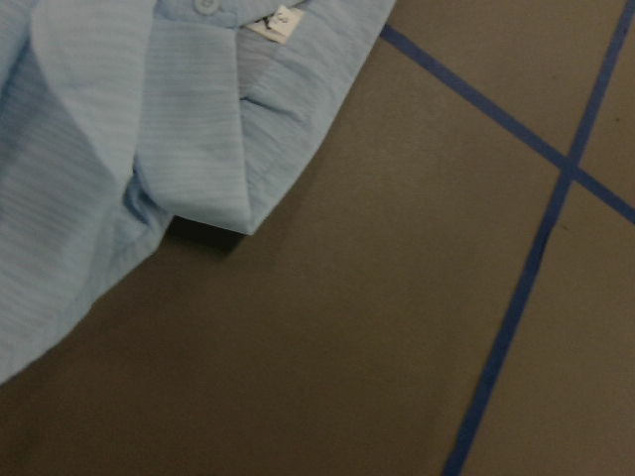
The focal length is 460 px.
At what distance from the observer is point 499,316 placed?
0.798 ft

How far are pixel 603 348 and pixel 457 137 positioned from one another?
14.7cm

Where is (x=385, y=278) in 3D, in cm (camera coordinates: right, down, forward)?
(3.3, 2.0, 22.5)

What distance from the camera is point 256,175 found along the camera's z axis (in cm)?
21.1

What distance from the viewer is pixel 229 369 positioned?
7.60 inches

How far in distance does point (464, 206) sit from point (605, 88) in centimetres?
15.3

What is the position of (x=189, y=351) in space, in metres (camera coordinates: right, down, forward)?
(-0.054, 0.048, 0.190)

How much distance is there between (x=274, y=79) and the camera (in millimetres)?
225

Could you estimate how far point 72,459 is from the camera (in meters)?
0.169

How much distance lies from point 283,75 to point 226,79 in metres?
0.029

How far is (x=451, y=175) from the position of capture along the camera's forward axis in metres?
0.250

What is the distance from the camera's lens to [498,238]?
9.97 inches

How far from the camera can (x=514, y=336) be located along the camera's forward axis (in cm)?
24.4

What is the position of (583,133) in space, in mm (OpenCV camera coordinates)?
(169, -66, 292)

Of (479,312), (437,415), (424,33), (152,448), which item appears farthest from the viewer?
(424,33)

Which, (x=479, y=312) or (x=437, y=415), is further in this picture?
(x=479, y=312)

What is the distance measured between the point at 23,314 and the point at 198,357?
67 mm

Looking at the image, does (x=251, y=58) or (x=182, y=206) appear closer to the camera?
(x=182, y=206)

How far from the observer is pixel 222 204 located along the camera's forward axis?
196 mm

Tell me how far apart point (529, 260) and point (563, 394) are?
74mm

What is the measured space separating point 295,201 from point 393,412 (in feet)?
0.355

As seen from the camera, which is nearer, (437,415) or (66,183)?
(66,183)

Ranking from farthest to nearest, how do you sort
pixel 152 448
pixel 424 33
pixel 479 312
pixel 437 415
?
pixel 424 33 → pixel 479 312 → pixel 437 415 → pixel 152 448
